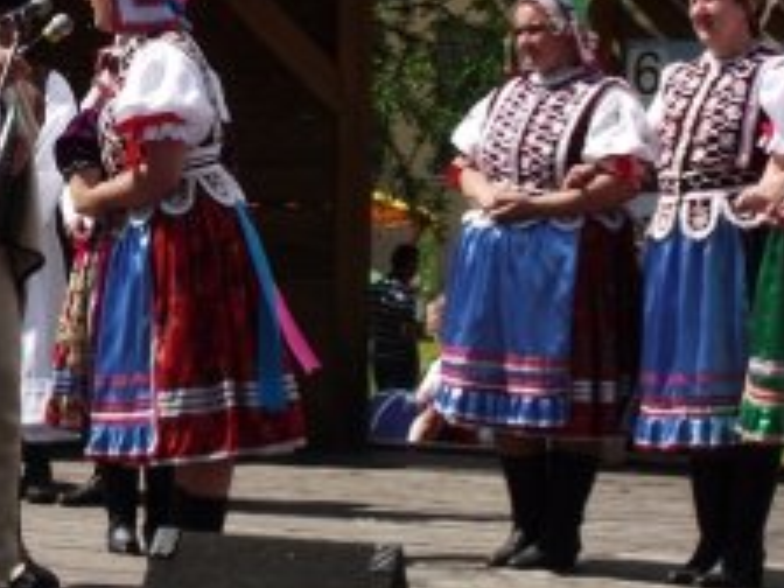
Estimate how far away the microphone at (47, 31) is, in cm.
808.6
